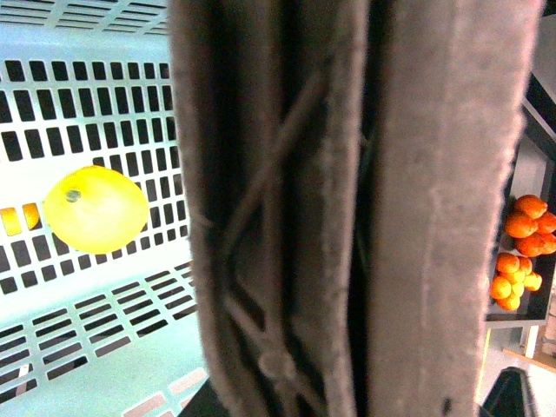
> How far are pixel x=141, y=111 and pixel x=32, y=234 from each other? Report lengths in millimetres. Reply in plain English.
The direct distance between pixel x=141, y=111 and pixel x=32, y=234 works out to 127mm.
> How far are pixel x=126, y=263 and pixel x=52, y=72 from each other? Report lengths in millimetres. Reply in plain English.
The direct distance between pixel x=126, y=263 and pixel x=52, y=72 works out to 162mm.
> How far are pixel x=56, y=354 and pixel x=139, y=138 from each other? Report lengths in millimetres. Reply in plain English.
The direct distance between pixel x=56, y=354 and pixel x=139, y=138 works out to 175mm.
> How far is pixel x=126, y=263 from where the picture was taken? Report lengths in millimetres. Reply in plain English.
The distance between the lens and pixel x=126, y=263 is 311mm.
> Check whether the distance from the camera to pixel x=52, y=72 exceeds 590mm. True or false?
false
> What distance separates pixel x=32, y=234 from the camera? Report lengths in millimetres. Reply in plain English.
In this image, the depth of pixel x=32, y=234 is roughly 261mm.
